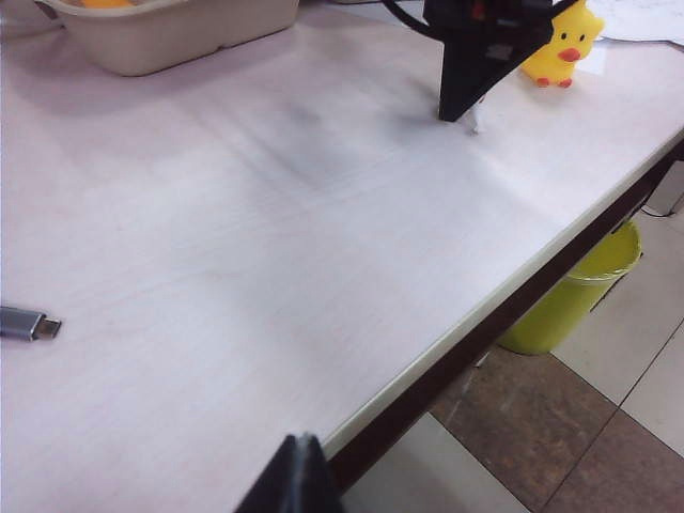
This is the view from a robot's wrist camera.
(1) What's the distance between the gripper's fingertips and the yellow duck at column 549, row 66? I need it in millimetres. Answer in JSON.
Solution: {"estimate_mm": 319}
